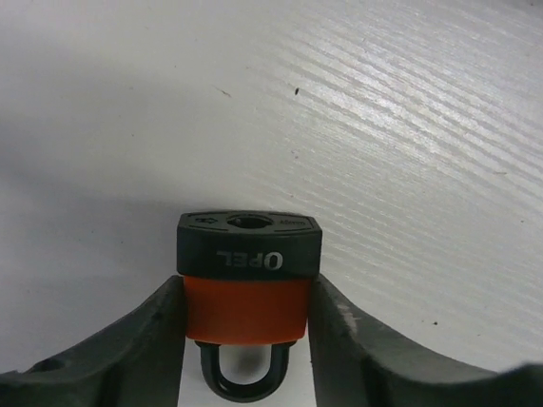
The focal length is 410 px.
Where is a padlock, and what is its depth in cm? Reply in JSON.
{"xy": [247, 251], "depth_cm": 12.0}
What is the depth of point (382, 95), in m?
0.136
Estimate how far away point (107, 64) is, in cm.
13.0
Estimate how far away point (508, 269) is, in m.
0.155
